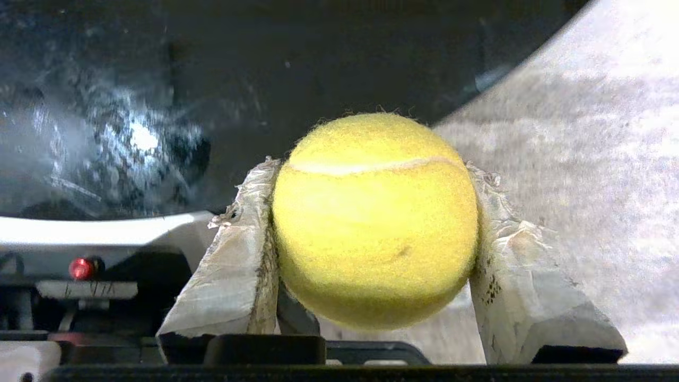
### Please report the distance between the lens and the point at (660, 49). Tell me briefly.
The camera is 63.5 centimeters from the point at (660, 49).

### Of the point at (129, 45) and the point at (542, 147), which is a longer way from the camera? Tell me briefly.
The point at (542, 147) is further.

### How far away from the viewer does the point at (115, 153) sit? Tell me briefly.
Close to 24.0 centimeters.

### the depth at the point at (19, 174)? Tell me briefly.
Looks like 24.3 centimeters.

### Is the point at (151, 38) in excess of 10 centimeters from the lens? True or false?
true

